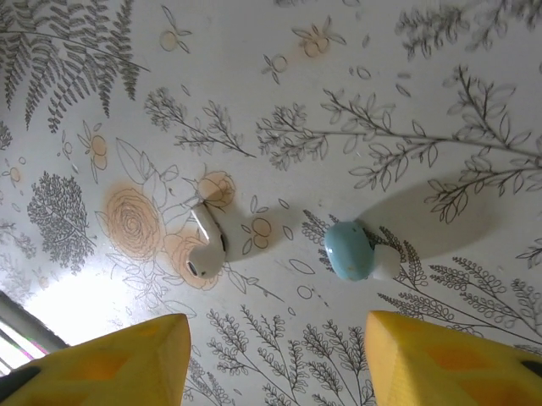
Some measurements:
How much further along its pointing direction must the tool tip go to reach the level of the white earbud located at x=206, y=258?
About 1.9in, forward only.
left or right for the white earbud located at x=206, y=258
Hmm, left.
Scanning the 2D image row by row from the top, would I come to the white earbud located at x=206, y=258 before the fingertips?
Yes.
